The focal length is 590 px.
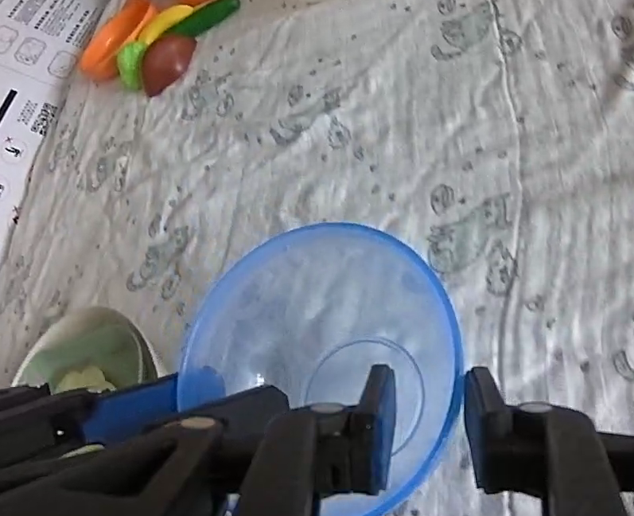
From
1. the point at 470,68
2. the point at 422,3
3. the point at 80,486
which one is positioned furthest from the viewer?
the point at 422,3

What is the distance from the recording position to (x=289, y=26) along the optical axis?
1.254ft

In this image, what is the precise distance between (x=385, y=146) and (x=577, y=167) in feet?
0.33

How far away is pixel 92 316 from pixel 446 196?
21.8 cm

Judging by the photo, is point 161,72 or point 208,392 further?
point 161,72

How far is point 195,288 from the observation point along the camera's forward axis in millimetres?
325

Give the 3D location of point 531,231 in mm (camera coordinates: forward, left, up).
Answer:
(231, -88, 11)

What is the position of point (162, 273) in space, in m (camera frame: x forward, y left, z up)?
(0.347, 0.093, -0.010)

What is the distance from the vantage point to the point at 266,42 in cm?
39.2

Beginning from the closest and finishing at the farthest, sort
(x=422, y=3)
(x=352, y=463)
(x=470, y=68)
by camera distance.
(x=352, y=463) → (x=470, y=68) → (x=422, y=3)

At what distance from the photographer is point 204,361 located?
187mm

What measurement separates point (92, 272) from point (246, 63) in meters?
0.18

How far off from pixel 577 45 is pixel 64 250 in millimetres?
382

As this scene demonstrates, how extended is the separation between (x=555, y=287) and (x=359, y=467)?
144 mm

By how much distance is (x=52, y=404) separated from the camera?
18.4 centimetres

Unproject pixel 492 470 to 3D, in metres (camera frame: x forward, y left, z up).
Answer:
(0.097, -0.030, -0.038)

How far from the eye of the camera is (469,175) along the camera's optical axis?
0.853ft

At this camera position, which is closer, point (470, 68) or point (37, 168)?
point (470, 68)

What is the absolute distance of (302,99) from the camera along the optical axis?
34.5 cm

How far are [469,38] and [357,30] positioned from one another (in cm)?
7.9

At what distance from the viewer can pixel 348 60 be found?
1.113 feet

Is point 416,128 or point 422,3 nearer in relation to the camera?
point 416,128

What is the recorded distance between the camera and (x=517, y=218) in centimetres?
23.7
